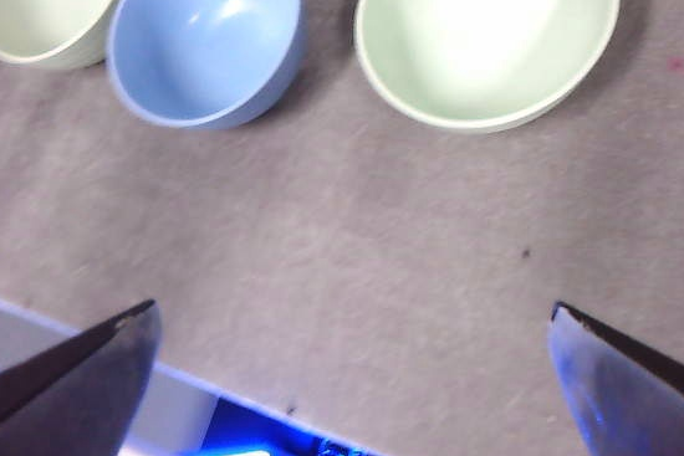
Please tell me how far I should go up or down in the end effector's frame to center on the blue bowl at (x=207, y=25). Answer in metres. up: 0.048 metres
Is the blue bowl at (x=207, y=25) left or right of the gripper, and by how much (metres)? left: 0.109 metres
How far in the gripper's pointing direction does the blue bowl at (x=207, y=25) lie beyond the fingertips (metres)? 0.316 metres
